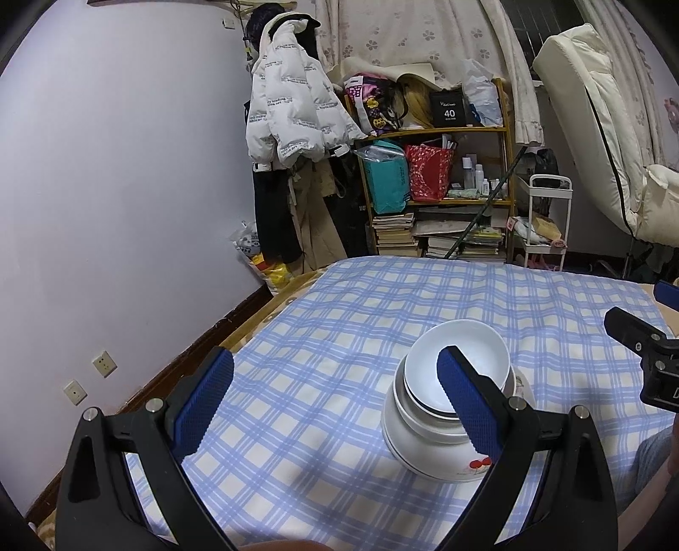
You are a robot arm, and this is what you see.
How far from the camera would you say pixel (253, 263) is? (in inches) Approximately 47.6 in
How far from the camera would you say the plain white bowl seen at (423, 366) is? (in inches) Approximately 10.2 in
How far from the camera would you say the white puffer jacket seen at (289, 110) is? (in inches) Approximately 30.1 in
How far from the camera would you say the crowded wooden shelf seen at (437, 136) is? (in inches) Approximately 37.4 in
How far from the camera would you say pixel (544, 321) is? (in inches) Approximately 13.2 in
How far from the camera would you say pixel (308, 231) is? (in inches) Approximately 48.8 in
